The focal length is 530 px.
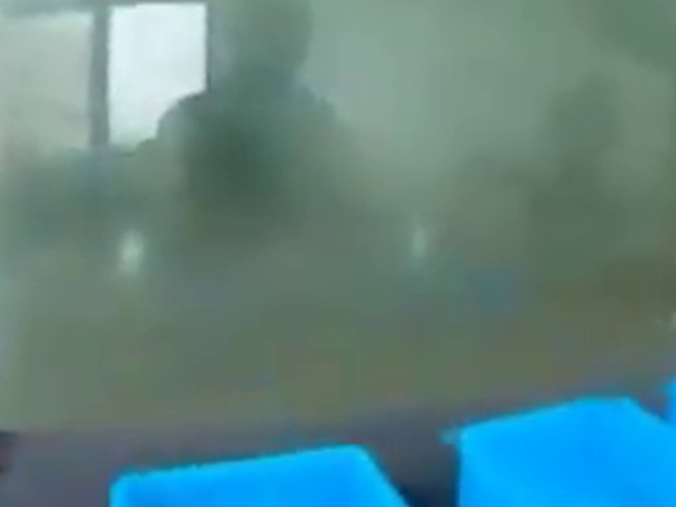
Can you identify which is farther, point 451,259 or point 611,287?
point 611,287

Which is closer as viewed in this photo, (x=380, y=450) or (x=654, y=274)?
(x=380, y=450)

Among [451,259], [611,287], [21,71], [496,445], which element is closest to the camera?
[496,445]

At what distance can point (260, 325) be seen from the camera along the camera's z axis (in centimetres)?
37.0

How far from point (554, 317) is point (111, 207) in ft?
1.200

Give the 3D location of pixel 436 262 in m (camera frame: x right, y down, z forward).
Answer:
(0.073, 0.006, 0.397)

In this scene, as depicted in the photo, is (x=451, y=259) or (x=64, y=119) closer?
(x=64, y=119)

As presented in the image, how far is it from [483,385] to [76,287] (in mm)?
328

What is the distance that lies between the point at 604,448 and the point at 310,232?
23.5 cm

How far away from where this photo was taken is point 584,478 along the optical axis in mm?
255

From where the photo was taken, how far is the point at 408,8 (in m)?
0.350

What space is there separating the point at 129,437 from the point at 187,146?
20.0 cm

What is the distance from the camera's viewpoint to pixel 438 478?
29.8 centimetres

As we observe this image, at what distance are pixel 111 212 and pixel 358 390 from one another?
224mm

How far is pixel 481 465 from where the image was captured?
237 mm

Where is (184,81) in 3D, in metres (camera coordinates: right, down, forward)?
(-0.097, -0.112, 0.321)

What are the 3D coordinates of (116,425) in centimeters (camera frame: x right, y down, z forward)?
(-15.8, 12.1, 34.5)

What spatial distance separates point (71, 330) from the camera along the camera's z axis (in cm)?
33.2

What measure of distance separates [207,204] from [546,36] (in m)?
0.293

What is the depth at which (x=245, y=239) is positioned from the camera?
0.354m

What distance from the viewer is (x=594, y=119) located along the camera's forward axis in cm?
41.0

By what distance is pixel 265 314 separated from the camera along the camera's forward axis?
1.213ft

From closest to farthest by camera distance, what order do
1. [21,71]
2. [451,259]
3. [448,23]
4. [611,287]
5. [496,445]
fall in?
1. [496,445]
2. [21,71]
3. [448,23]
4. [451,259]
5. [611,287]
